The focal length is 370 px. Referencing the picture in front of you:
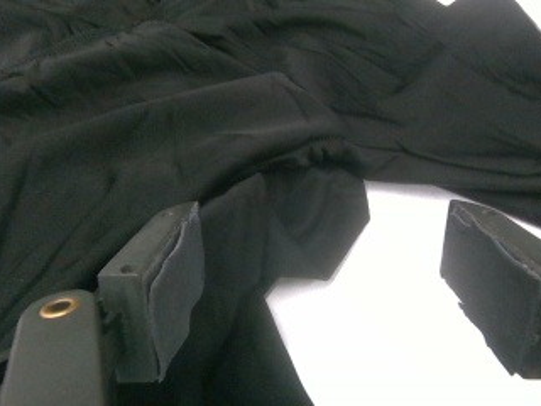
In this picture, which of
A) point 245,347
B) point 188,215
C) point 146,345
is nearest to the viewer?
point 146,345

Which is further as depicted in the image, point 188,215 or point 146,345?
point 188,215

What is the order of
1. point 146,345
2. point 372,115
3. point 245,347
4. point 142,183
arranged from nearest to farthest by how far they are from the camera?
point 146,345
point 245,347
point 142,183
point 372,115

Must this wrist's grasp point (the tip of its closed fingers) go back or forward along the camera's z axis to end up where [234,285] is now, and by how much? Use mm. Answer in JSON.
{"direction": "forward", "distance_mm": 31}

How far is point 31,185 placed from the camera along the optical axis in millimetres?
158

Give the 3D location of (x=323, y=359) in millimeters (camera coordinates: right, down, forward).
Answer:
(20, 58, 136)

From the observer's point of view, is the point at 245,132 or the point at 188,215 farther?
the point at 245,132

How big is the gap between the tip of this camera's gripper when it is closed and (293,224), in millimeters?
55

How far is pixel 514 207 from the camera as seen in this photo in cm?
18.3

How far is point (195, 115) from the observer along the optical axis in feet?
0.584

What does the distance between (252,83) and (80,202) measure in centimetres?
9.9

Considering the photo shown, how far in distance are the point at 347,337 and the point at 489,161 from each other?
132 millimetres

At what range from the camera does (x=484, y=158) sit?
199mm

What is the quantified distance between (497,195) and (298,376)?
14.4cm

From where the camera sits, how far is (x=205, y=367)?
0.122m

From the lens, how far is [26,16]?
0.197 meters

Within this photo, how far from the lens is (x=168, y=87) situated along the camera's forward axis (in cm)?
19.1

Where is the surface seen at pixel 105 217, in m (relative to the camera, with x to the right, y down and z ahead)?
(-0.066, 0.006, 0.150)

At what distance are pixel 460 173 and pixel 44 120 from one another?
208 mm

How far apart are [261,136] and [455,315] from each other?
11.6cm

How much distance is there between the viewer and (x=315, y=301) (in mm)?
146

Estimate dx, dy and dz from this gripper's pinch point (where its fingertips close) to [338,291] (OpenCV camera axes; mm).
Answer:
(13, 29, 36)

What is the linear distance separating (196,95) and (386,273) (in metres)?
0.121

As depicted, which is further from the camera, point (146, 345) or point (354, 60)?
point (354, 60)

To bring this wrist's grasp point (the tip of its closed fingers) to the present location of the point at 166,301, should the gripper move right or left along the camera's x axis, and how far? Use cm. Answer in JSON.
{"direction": "left", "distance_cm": 3.6}

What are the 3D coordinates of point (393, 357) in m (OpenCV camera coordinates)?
(0.047, 0.059, 0.137)

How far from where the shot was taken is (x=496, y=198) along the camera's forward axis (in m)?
0.185
